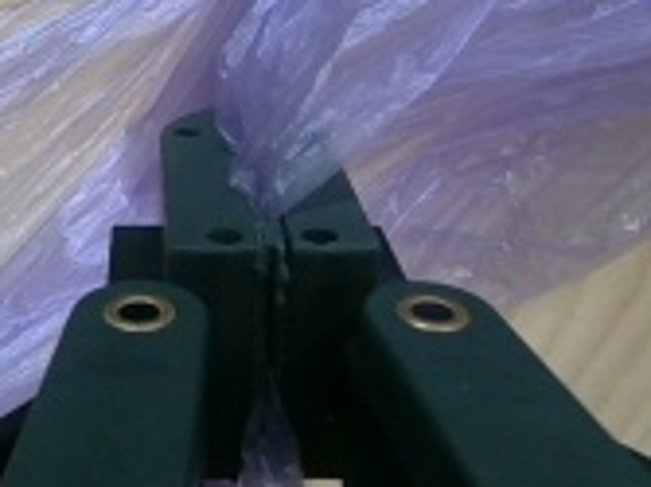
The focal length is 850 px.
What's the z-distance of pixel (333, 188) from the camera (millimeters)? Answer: 96
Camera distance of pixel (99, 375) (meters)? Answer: 0.065
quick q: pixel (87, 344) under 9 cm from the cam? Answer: Yes
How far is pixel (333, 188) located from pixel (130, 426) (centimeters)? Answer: 4.3
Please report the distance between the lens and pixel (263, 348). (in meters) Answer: 0.088
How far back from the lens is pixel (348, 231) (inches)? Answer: 3.4
